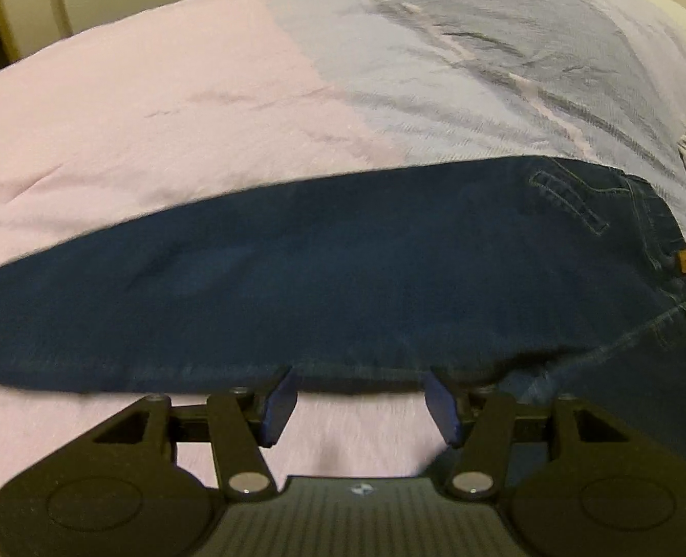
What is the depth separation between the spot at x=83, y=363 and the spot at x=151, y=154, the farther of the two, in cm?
12.5 cm
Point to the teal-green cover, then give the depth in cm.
can't see any teal-green cover
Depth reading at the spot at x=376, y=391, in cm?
22.4 cm
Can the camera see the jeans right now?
yes
